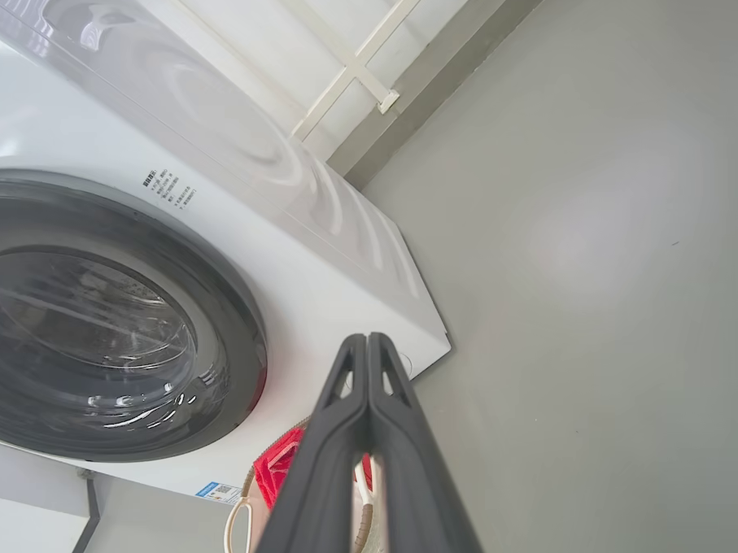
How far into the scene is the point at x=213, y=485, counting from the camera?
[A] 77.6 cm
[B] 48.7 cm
[A] 77.6 cm
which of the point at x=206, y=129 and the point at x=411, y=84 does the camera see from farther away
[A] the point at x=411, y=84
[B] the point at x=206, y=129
[A] the point at x=411, y=84
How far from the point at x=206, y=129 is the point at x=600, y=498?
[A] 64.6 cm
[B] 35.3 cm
[A] 64.6 cm
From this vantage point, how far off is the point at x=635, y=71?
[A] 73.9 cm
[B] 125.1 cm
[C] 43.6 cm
[A] 73.9 cm
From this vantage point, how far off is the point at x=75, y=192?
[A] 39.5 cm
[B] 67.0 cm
[A] 39.5 cm
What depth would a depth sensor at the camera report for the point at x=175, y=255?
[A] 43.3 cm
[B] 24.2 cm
[A] 43.3 cm
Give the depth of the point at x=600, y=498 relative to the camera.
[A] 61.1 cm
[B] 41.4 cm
[B] 41.4 cm
